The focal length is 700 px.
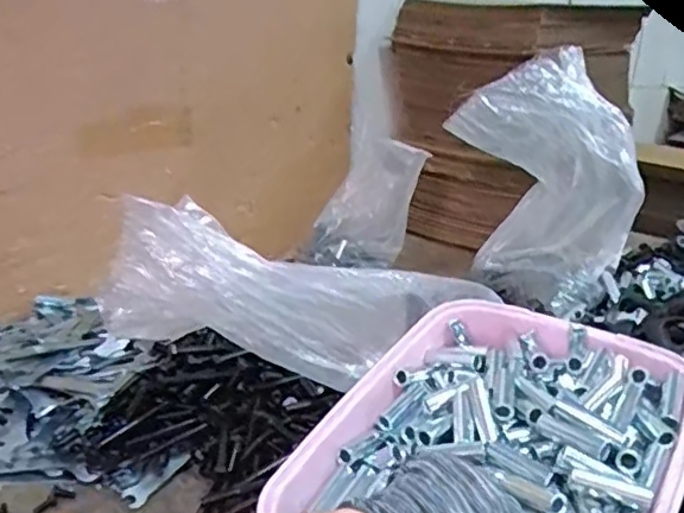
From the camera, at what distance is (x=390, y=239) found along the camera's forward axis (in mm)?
1204

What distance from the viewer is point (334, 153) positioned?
4.371 feet

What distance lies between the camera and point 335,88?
130.7 centimetres

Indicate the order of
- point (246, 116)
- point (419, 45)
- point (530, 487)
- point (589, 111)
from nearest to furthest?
point (530, 487) → point (589, 111) → point (246, 116) → point (419, 45)

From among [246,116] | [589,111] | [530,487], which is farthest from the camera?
[246,116]

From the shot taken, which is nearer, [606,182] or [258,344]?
[258,344]

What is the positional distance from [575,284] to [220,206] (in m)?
0.570

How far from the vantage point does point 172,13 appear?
1075mm

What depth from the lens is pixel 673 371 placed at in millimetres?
558

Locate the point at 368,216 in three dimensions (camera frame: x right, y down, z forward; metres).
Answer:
(0.048, -0.071, 1.259)

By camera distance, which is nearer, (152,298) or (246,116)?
(152,298)

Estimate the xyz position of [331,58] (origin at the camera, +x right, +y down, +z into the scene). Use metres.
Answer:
(-0.019, -0.372, 1.323)

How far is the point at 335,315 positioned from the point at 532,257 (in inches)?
20.58

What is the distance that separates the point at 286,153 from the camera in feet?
4.149

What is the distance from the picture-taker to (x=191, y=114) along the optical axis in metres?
1.079

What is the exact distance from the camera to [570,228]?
1.048 meters

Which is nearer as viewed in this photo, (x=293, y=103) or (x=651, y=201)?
(x=293, y=103)

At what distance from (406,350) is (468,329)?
7.9 cm

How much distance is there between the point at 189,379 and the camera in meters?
0.678

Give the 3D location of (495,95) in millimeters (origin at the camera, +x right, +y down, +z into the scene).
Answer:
(223, -234, 1023)

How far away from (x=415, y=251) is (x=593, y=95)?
0.413 meters

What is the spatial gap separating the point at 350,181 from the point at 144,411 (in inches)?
26.92

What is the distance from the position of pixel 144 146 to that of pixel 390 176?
430 mm
